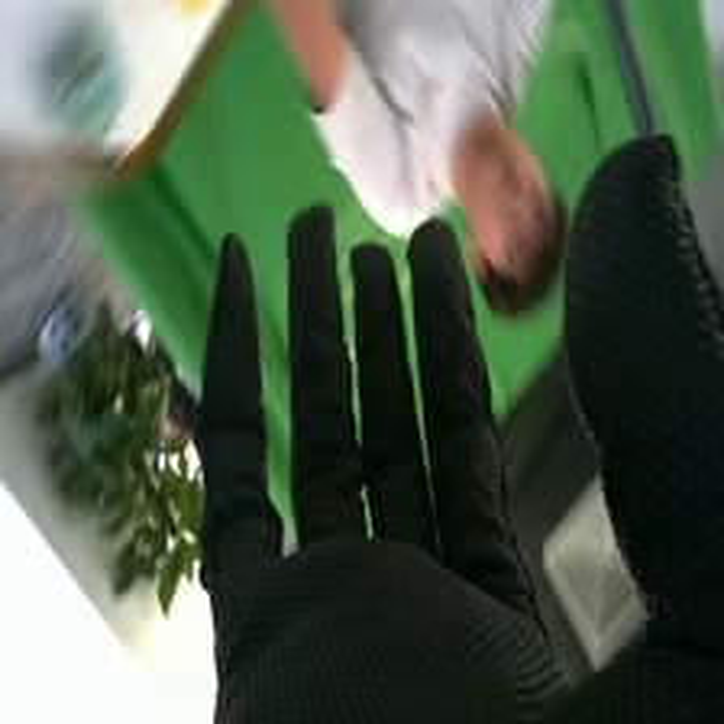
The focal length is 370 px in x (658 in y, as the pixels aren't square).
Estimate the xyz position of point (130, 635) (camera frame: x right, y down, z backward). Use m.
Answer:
(-1.504, 0.995, -2.321)

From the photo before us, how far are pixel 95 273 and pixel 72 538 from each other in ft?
3.088

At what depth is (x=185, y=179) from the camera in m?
1.107

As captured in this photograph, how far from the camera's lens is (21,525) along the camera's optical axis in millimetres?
2085

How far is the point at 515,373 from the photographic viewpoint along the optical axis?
1.542 meters

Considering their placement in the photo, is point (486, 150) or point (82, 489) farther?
point (82, 489)

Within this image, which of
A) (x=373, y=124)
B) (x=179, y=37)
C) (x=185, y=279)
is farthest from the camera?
(x=185, y=279)

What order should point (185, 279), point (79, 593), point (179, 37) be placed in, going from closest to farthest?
point (179, 37) < point (185, 279) < point (79, 593)

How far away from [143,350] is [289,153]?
1934 millimetres

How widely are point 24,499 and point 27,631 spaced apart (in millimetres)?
430

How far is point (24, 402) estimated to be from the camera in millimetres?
2250

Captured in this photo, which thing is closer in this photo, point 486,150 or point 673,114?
point 486,150

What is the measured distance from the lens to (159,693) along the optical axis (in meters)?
2.360

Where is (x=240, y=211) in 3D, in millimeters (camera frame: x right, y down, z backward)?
(-389, -260, -1138)

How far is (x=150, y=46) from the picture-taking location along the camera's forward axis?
25.8 centimetres

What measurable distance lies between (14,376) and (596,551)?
358.8 cm

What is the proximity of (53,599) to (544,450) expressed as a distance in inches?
127.47

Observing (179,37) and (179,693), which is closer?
(179,37)

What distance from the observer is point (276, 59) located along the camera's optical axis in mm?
1038

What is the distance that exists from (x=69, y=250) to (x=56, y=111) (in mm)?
2359

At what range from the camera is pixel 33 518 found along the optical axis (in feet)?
6.989

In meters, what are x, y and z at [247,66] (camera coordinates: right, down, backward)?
(-0.336, -0.469, -1.034)

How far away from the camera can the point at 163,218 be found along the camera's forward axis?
3.737 ft
